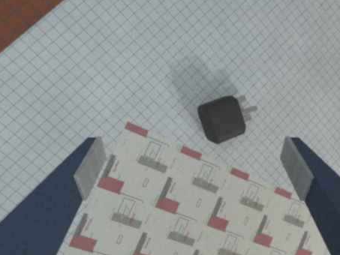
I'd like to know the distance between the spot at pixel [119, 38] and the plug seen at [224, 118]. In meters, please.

It's about 0.127 m.

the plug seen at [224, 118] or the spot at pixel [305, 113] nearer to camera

The plug seen at [224, 118].

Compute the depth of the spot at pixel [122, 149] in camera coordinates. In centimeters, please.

That's 23.5 cm.

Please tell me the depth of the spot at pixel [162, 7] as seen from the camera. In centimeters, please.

It's about 22.7 cm away.

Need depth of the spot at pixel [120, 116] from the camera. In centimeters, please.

About 23.2 cm from the camera.

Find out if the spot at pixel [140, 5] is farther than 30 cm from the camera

Nope

